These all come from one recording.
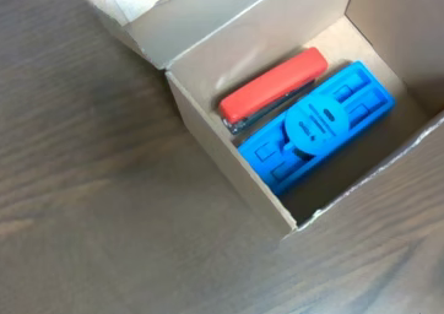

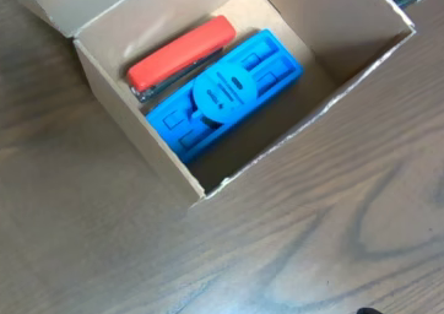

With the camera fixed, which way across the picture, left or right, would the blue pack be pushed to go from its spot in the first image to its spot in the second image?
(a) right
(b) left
b
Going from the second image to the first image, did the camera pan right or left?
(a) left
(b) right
a
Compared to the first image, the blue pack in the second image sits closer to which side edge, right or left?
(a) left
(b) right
a
